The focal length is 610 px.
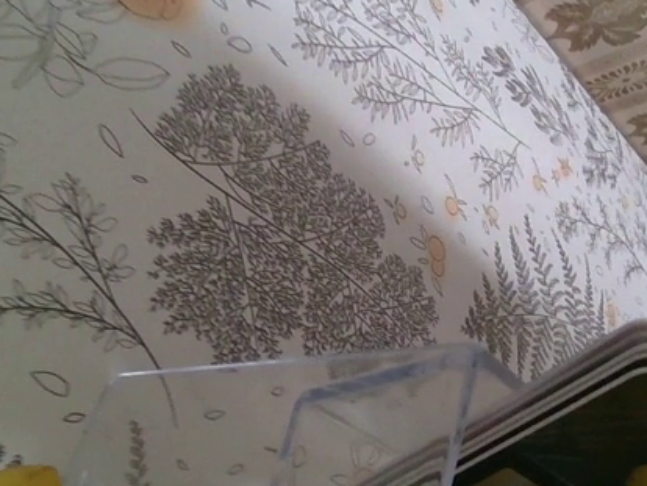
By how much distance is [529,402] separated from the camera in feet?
0.289

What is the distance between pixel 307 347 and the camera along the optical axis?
0.186 metres

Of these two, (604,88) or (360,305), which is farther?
(604,88)

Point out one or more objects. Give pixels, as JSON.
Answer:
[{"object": "clear plastic rack", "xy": [321, 455]}]

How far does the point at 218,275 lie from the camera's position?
0.168 metres

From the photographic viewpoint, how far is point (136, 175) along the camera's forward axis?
157mm

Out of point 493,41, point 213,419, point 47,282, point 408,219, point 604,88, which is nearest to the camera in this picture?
point 47,282

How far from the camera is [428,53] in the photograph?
0.268 meters

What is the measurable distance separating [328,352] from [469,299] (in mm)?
88

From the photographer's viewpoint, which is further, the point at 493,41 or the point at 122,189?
the point at 493,41

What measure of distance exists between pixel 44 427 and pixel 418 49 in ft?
0.675

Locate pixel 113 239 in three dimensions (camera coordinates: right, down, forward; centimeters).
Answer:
(-5.0, -0.1, 14.9)

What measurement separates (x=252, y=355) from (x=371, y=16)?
145 mm

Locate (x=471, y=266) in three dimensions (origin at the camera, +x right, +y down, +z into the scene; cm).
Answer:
(6.4, 1.0, 26.0)

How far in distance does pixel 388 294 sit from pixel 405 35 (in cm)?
11.3

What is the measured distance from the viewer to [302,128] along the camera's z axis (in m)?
0.203

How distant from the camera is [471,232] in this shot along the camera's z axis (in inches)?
10.45

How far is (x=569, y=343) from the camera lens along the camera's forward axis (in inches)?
12.41
